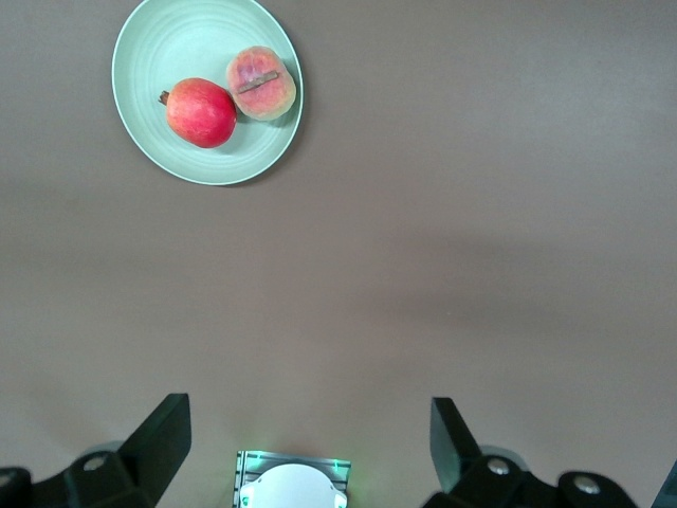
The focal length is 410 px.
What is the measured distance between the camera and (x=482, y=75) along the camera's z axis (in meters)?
0.507

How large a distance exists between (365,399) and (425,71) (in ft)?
1.576

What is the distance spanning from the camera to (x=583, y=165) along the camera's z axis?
0.540m

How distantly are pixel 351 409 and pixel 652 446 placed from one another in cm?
50.3

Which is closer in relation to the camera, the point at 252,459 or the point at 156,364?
the point at 156,364

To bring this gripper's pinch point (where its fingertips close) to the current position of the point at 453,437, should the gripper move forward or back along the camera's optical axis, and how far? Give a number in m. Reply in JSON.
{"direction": "back", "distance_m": 0.045}

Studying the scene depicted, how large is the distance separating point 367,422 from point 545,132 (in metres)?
0.500

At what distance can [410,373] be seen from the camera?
24.78 inches

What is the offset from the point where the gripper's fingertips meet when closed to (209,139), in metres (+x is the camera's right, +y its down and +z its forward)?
(-0.138, -0.192, 0.300)

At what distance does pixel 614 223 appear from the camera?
56.3 cm

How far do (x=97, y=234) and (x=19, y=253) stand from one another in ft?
0.384

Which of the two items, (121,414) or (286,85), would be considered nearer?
(286,85)

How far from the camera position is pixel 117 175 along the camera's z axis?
538mm

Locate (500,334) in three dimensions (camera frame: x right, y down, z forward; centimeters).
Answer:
(23.9, 11.9, 61.0)

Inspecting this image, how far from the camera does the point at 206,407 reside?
0.646 metres

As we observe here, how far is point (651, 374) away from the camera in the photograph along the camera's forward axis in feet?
2.075

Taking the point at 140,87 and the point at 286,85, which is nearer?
the point at 286,85

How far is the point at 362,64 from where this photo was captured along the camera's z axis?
1.650 ft

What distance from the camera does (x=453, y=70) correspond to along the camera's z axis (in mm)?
505

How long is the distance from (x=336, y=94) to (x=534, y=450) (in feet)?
2.095

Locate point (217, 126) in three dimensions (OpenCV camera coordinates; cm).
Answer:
(-13.9, -14.5, 45.8)

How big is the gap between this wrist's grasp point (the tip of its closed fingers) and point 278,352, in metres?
0.470

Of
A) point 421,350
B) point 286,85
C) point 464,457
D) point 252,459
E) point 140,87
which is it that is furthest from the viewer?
point 252,459

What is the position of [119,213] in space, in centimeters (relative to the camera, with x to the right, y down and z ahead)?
(-30.2, -5.8, 55.3)

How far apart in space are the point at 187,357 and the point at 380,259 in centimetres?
32.6

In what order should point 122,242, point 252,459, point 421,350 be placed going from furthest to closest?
1. point 252,459
2. point 421,350
3. point 122,242

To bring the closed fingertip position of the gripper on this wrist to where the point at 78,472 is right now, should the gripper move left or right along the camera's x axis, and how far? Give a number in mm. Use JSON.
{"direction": "left", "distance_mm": 55}
